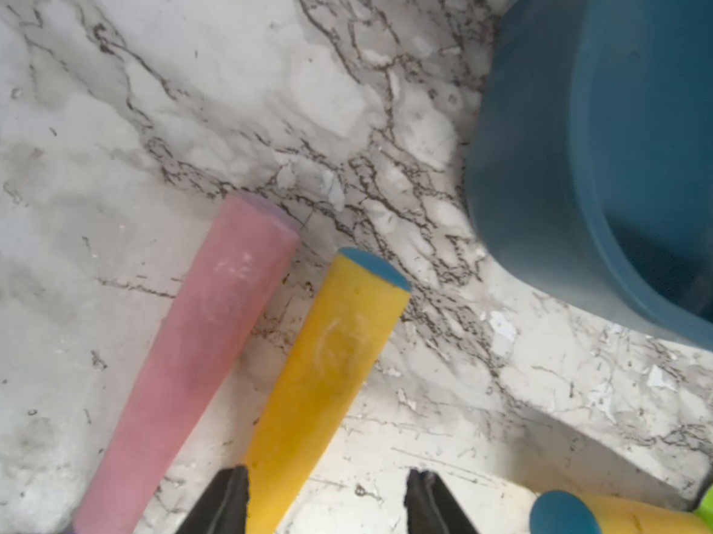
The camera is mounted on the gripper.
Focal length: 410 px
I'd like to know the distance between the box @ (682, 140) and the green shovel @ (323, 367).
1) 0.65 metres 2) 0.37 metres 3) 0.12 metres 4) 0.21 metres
4)
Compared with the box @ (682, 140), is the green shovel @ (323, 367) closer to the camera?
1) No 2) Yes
2)
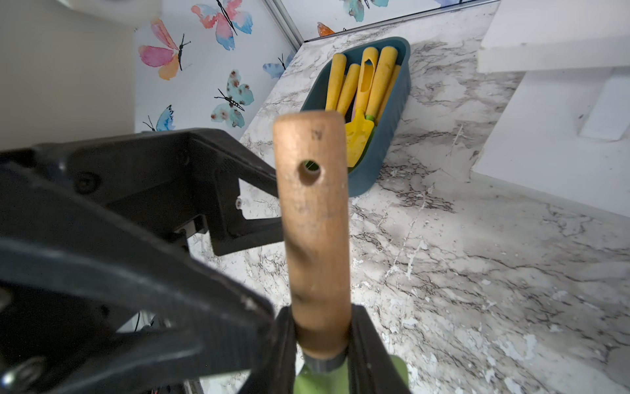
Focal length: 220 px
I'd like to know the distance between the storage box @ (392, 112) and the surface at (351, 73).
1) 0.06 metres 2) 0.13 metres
2)
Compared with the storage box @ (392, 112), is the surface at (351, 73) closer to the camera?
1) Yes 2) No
2)
